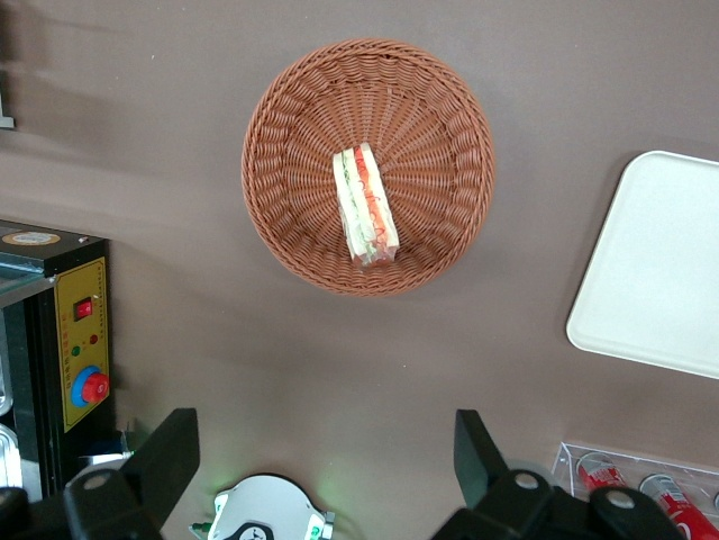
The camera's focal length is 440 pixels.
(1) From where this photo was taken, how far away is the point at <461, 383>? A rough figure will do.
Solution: 0.63 m
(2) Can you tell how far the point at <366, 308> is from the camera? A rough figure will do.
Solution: 0.61 m
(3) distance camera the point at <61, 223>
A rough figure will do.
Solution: 0.61 m
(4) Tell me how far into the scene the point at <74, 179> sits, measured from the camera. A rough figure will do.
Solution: 0.59 m
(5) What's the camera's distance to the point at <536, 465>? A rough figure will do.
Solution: 0.66 m
